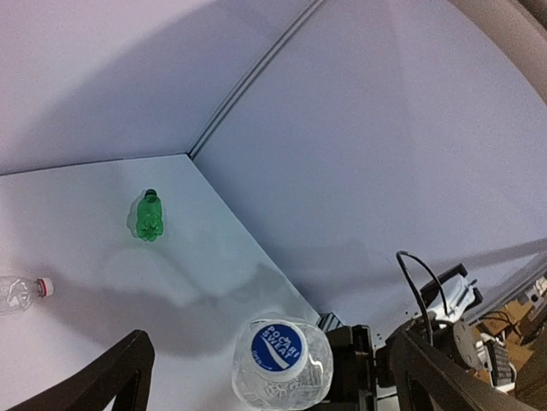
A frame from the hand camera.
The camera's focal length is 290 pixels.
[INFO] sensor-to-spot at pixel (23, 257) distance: 376 mm
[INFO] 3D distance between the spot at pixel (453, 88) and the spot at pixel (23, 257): 1049 mm
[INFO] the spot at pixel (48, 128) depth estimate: 462 mm
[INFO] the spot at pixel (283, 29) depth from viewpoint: 778 mm
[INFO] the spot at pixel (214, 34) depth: 616 mm
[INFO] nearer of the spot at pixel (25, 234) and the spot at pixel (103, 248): The spot at pixel (25, 234)
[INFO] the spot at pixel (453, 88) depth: 646 mm
